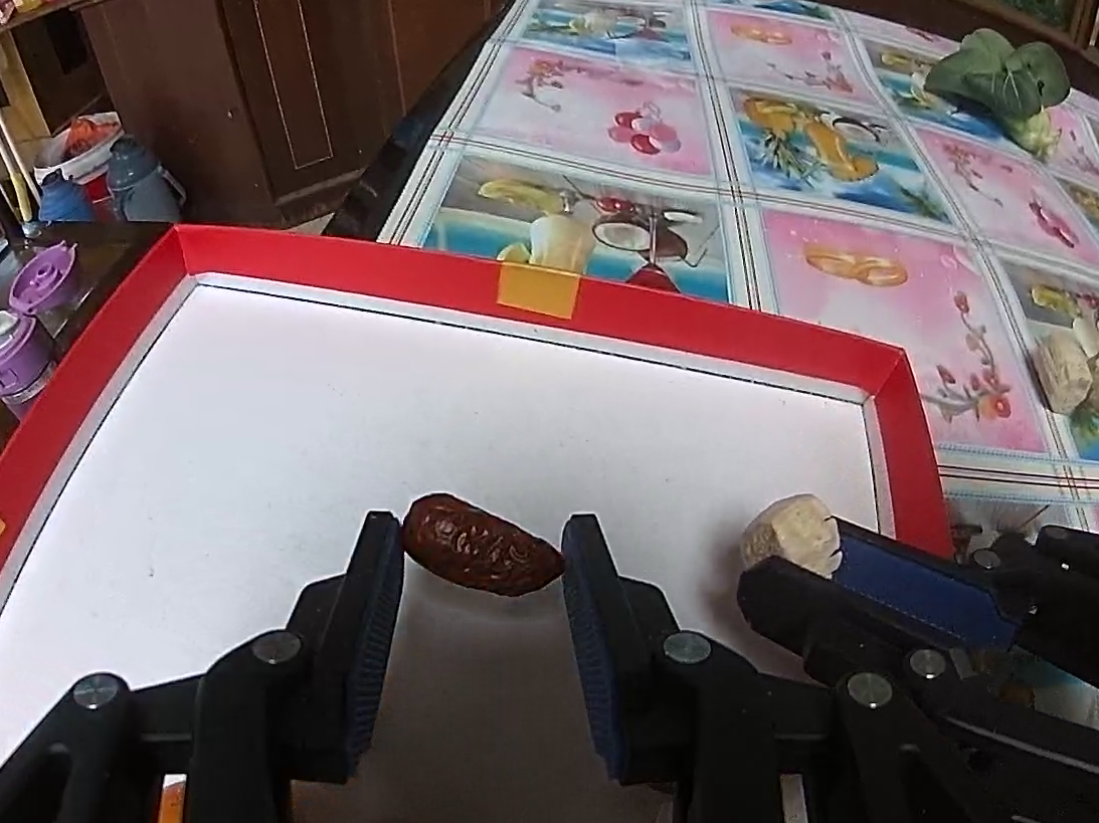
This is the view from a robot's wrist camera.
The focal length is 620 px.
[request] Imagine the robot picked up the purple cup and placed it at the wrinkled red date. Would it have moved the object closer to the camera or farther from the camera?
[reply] closer
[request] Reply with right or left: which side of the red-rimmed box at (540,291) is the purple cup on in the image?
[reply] left
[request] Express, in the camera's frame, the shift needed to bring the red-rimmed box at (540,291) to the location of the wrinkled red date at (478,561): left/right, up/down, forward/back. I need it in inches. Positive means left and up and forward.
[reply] [0.7, -2.4, -2.9]
